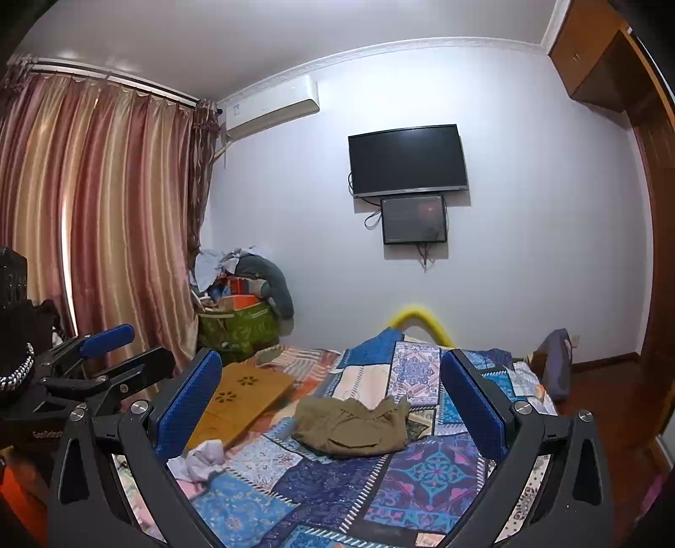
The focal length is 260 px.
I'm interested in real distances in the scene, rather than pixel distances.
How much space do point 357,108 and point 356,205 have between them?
730 millimetres

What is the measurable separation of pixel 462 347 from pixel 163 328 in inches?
79.22

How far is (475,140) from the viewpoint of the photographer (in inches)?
51.72

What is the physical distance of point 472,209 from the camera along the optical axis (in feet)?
4.602

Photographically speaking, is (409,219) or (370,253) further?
(370,253)

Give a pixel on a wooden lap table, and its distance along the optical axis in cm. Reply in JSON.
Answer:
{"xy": [236, 404], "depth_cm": 78.0}

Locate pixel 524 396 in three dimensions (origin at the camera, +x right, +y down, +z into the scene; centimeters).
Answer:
(54.2, 32.7, 51.9)

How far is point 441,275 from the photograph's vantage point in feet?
5.040

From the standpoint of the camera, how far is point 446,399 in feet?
2.127

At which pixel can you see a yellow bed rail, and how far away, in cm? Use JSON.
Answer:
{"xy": [415, 312], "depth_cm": 159.8}

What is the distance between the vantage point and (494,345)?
1.447 meters

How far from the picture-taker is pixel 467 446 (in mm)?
398

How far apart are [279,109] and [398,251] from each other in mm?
1378

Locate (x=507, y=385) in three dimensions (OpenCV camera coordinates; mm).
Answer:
(526, 317, 592)

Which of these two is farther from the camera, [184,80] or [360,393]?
[184,80]

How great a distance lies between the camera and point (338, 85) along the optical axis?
1.578m

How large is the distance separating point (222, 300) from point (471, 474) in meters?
1.678

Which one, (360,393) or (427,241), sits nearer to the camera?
(360,393)

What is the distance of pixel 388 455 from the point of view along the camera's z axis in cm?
44.6
